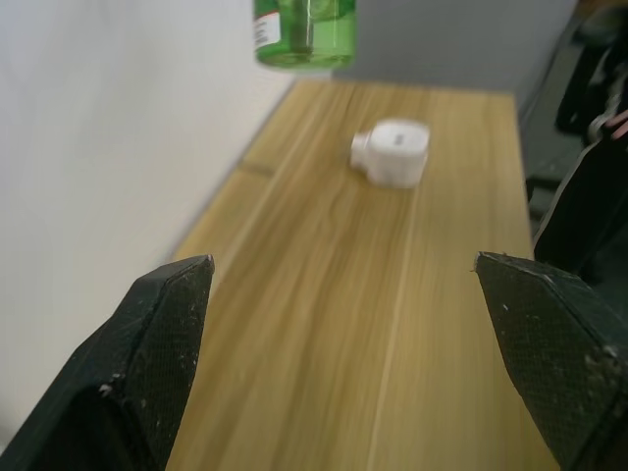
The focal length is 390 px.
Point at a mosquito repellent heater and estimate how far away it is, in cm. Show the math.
Position in the image: (392, 151)
Edge pixels: (350, 148), (427, 156)
Size in pixels = √((427 − 350)² + (156 − 148)²) = 77 px
Real size ≈ 8.1 cm
Distance from the camera = focal length × real size / size in pixels = 390 × 8.1 / 77 = 41.0 cm
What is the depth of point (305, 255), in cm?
33.1
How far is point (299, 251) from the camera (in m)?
0.34
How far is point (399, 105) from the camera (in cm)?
51.3
